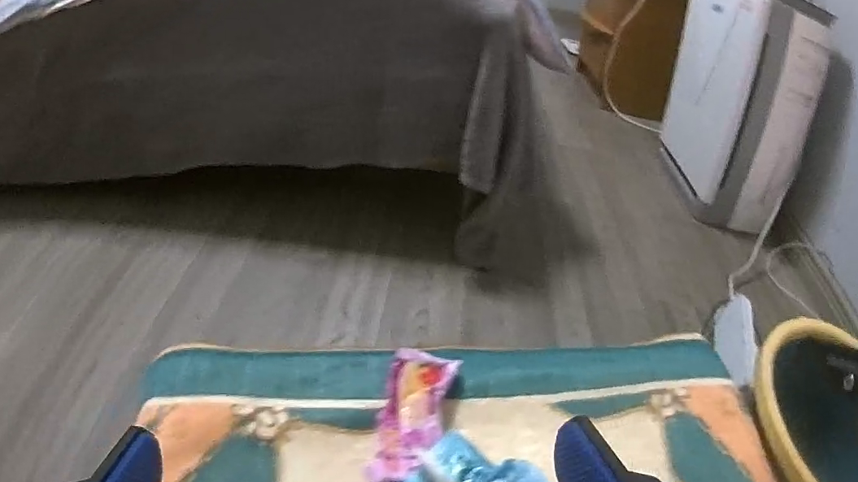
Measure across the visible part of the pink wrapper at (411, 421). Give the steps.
True size ≈ 4.5 cm
Edge pixels: (379, 413), (443, 429)
Apparent size = sqrt((443 - 379)^2 + (429 - 413)^2) = 66 px
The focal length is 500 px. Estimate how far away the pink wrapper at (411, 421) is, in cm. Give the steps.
Depth = focal length * true size / apparent size = 500 * 4.5 / 66 = 34.1 cm
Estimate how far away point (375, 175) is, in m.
1.074
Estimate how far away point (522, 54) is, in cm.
66.4
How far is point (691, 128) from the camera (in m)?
1.001
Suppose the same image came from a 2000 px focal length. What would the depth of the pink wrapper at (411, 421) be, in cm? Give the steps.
Depth = focal length * true size / apparent size = 2000 * 4.5 / 66 = 136.4 cm
